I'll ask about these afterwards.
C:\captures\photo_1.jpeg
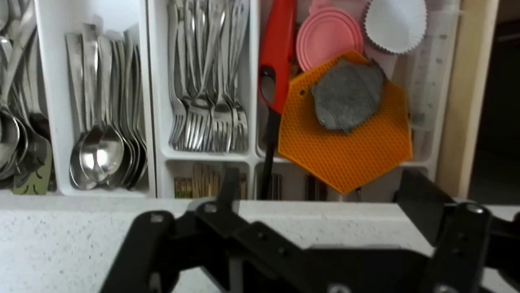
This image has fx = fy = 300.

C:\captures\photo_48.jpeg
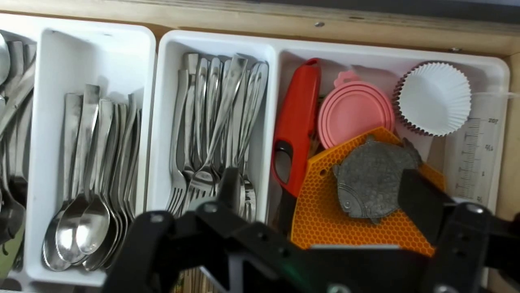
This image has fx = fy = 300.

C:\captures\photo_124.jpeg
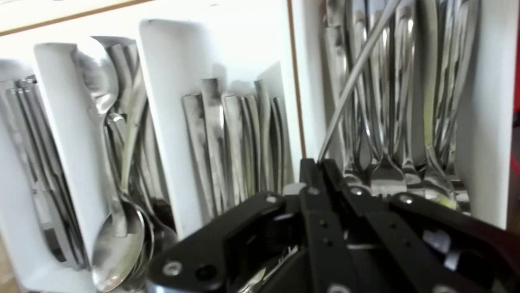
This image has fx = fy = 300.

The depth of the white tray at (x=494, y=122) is 0.188 m.
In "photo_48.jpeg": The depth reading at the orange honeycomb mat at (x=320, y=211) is 0.326 m.
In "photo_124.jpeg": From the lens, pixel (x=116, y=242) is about 0.316 m away.
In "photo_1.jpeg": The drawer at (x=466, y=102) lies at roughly 0.347 m from the camera.
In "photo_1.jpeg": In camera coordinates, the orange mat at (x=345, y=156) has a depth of 0.381 m.
